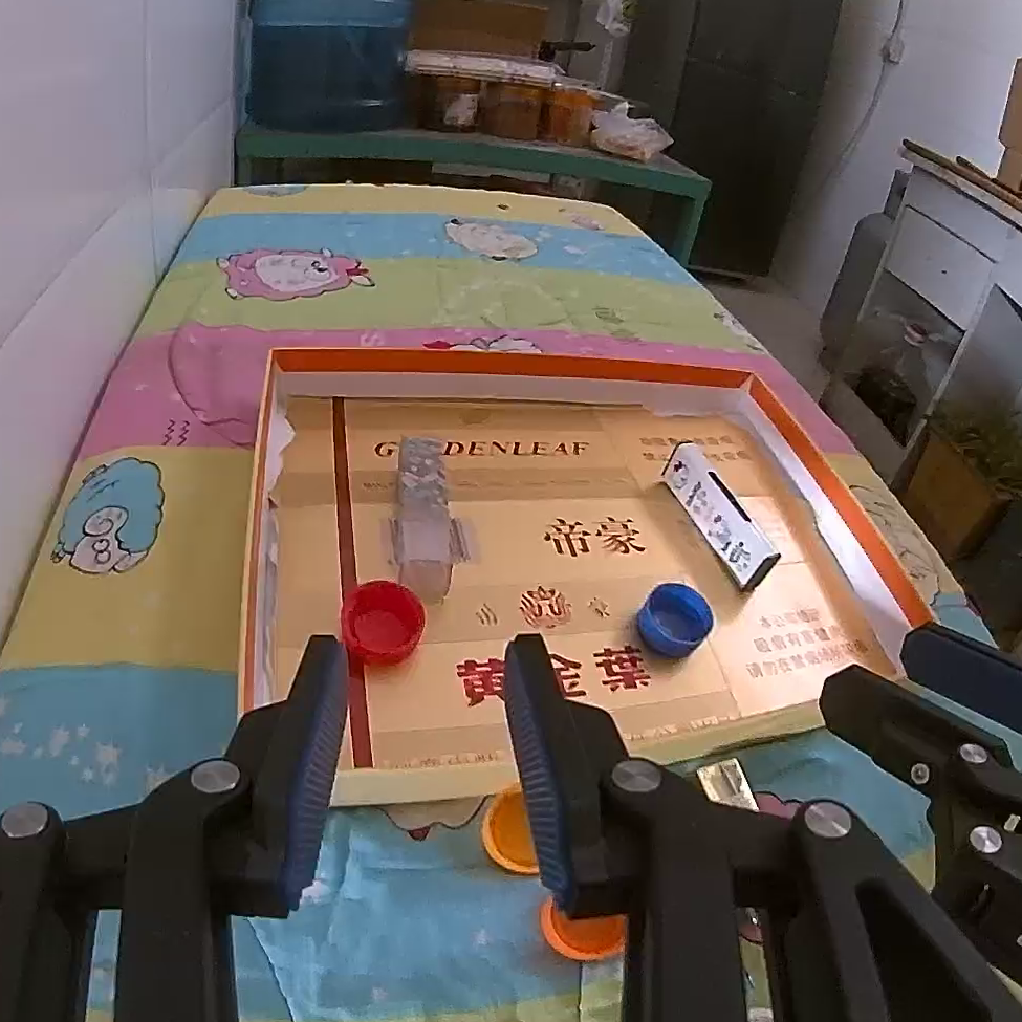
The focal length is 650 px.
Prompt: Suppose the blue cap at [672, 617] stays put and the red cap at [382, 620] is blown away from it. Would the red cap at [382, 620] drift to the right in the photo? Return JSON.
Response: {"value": "no"}

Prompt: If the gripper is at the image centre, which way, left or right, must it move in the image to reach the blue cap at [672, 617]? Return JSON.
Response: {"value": "right"}

